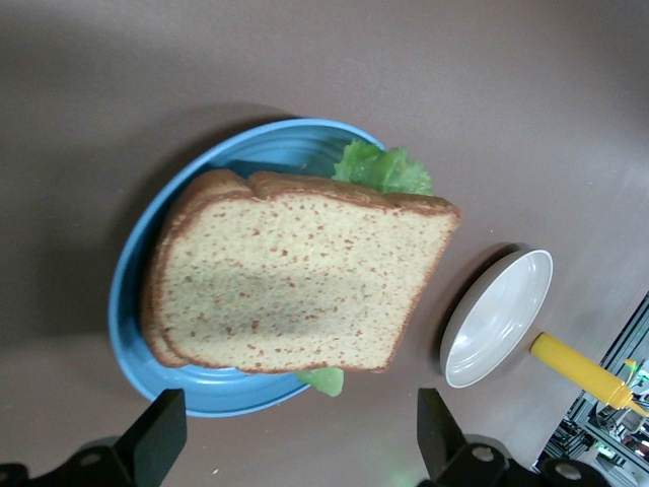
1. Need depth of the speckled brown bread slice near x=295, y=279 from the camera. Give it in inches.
7.9
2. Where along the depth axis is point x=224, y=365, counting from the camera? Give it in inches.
8.5
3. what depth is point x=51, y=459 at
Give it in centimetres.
22.9
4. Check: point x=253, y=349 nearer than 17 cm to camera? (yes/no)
No
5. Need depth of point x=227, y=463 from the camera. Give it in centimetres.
33.1
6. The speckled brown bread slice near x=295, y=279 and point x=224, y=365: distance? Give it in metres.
0.066
